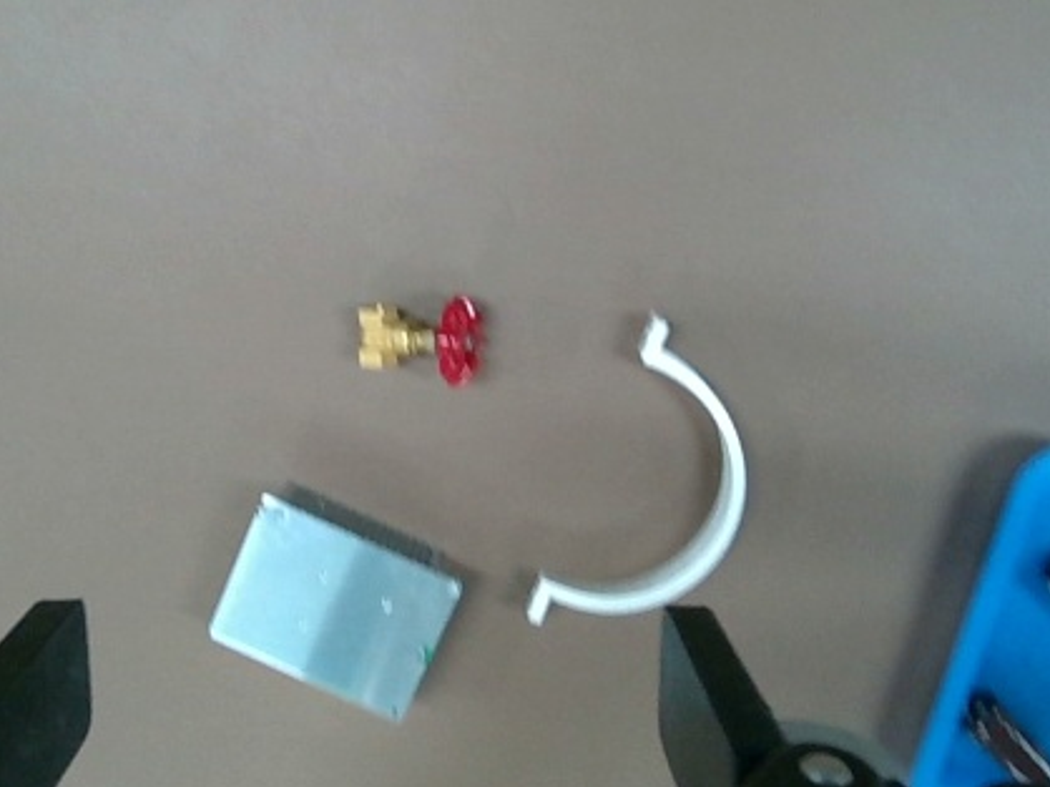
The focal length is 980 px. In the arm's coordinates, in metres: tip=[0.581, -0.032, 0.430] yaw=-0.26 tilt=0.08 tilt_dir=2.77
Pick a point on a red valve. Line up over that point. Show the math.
Red valve: at (458, 335)
Spot straight below the gripper: (475, 341)
Error right in the picture ≈ -0.009 m
Error up in the picture ≈ 0.005 m
Picture right, in the arm's axes = (cos(yaw), sin(yaw)) = (cos(-0.26), sin(-0.26)) = (0.966, -0.257)
Picture up, in the arm's axes = (-sin(yaw), cos(yaw)) = (0.257, 0.966)
Move = error right × picture right + error up × picture up = -0.009 × (0.966, -0.257) + 0.005 × (0.257, 0.966) = (-0.007, 0.007) m
Goal = tip + move = (0.581, -0.032) + (-0.007, 0.007) = (0.574, -0.025) m
Length of the move = √((-0.007)² + 0.007²) = 0.010 m
Lined up to begin with (within 0.02 m)? 0.010 < 0.02, so yes
